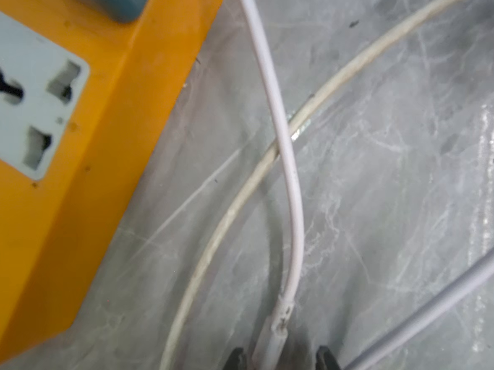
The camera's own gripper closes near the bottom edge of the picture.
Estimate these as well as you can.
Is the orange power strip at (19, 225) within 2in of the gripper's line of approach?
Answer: nope
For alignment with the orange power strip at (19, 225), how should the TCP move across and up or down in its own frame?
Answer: left by 74mm, up by 47mm
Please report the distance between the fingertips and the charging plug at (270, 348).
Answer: roughly 6mm
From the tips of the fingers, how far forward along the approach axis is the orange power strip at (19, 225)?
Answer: roughly 6mm
